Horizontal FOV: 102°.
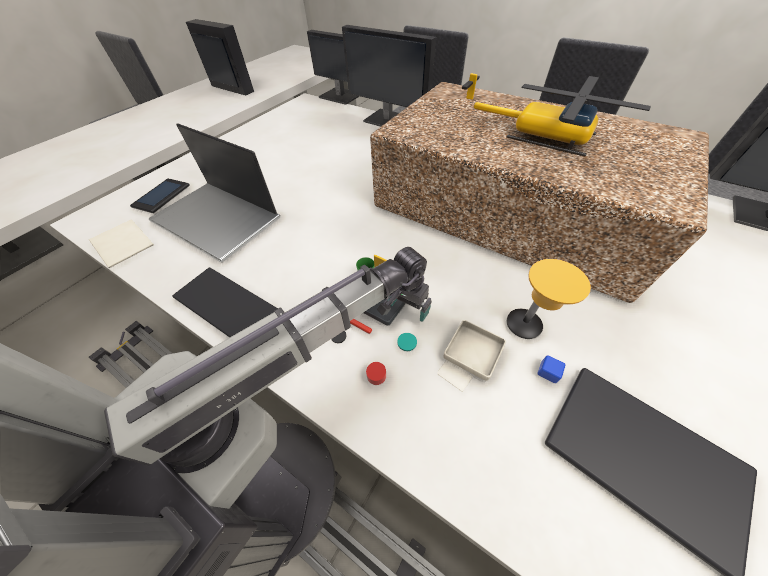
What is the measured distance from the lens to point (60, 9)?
2218 mm

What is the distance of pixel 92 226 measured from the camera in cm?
125.1

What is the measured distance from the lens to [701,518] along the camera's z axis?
605mm

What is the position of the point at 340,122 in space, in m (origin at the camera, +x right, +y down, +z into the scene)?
(-0.249, -0.946, 1.769)

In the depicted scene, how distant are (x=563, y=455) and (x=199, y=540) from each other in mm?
728

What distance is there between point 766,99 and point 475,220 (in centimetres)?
173.1

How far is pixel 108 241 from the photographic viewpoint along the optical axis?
1.18m

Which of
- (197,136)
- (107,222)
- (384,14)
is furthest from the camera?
(384,14)

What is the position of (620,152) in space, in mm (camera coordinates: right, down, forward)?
(705, -404, 923)

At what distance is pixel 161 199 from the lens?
4.333ft

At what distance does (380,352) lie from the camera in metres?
0.87

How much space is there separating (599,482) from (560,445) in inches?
3.61

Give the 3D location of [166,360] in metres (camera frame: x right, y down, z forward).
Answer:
(-0.523, 0.174, 0.745)

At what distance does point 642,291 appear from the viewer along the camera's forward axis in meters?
0.89

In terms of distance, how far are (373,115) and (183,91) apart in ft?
4.82

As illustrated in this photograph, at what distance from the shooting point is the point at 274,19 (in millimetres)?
3523

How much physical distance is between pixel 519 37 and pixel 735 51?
1554mm

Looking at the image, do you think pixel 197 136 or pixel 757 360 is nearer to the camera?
pixel 757 360

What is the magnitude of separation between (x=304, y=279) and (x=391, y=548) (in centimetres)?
103.8

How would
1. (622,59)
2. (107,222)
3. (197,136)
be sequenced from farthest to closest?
(622,59)
(107,222)
(197,136)

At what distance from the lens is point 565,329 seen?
897 millimetres

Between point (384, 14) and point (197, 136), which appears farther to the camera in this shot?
point (384, 14)

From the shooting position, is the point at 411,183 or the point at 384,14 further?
the point at 384,14
